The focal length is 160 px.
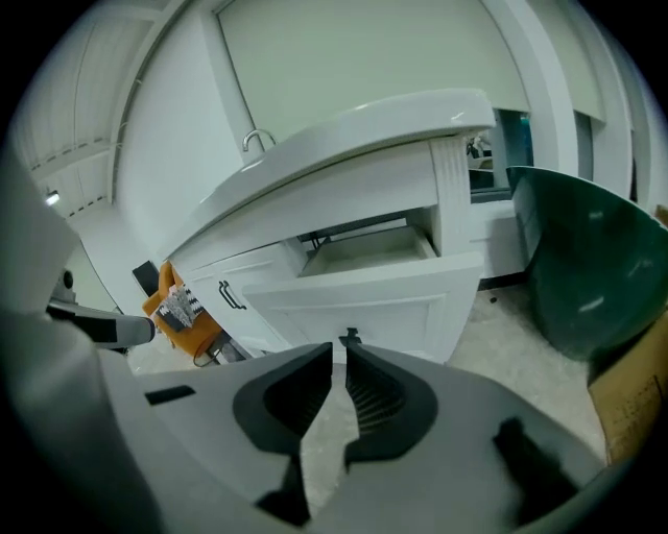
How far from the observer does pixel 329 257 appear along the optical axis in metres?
0.411

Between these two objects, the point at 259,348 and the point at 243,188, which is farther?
the point at 259,348

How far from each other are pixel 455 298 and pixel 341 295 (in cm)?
11.5

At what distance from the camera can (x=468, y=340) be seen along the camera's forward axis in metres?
0.561

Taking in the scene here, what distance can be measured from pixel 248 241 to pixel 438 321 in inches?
14.56

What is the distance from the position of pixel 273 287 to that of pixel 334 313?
0.082 metres

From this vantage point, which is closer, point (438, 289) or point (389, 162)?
point (438, 289)

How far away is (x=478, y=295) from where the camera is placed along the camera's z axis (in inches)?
28.16

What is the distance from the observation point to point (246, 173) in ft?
0.648

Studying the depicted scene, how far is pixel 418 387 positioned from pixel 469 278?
11.4cm

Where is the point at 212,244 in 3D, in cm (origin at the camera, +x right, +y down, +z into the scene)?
(-33.5, -5.9, 35.9)

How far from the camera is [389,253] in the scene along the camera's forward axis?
363mm

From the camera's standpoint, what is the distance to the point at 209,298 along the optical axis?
553 millimetres

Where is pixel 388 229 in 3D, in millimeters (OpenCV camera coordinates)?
(122, -86, 354)

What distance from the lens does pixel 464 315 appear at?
141 millimetres

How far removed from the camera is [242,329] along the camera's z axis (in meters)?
0.618

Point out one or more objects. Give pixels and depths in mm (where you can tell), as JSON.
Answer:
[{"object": "small dark knob", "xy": [351, 336], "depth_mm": 206}, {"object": "dark green tub", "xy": [586, 260]}]

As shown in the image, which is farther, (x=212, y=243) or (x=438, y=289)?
(x=212, y=243)
